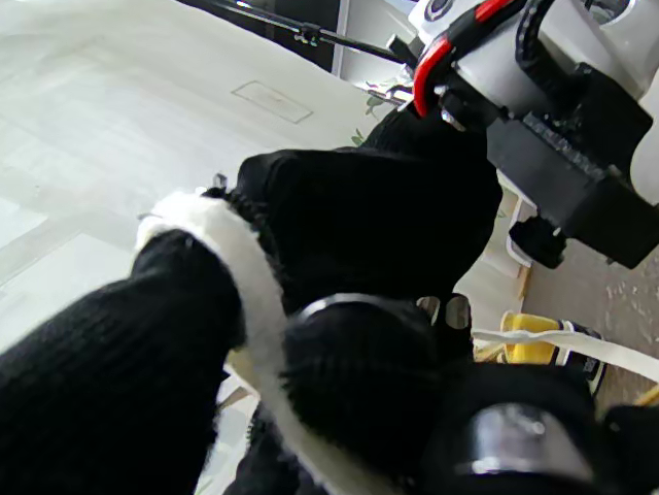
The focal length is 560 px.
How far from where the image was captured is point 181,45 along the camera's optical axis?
0.920 meters

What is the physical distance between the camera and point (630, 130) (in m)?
0.151

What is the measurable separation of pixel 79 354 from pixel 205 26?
3.291 feet

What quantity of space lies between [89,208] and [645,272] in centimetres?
56.9

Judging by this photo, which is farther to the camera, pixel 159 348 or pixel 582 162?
pixel 582 162

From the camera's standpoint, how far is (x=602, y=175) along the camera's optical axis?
135 millimetres

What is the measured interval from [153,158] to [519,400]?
721 millimetres

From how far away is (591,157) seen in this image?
0.468 ft

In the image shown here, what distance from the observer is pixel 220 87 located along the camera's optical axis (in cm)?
87.5

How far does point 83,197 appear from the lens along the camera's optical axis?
0.668 m

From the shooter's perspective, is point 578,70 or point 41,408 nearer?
point 41,408

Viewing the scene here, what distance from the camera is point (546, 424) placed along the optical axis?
65 mm

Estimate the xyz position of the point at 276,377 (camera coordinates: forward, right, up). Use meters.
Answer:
(0.077, -0.007, -0.018)

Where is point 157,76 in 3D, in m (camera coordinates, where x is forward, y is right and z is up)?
(0.850, -0.247, 0.246)

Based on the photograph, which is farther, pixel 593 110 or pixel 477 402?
pixel 593 110

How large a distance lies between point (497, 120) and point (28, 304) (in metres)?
0.528

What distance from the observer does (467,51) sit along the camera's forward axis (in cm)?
16.8

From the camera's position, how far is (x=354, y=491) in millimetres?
70

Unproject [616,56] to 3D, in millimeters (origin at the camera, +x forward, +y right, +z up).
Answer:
(153, 81, 54)

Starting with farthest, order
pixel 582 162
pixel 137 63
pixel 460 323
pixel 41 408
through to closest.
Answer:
pixel 137 63 → pixel 460 323 → pixel 582 162 → pixel 41 408

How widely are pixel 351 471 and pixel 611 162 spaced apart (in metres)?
0.121

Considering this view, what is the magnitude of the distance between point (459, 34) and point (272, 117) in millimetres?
717

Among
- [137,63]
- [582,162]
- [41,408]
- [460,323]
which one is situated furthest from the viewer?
[137,63]
